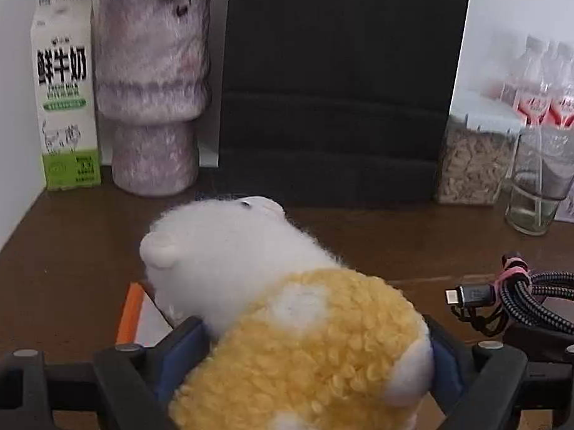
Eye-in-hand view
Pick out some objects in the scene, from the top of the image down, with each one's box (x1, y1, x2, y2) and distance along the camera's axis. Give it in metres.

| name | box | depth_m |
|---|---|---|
| clear plastic bottle | [507, 36, 550, 125] | 0.572 |
| clear food container | [436, 93, 526, 206] | 0.528 |

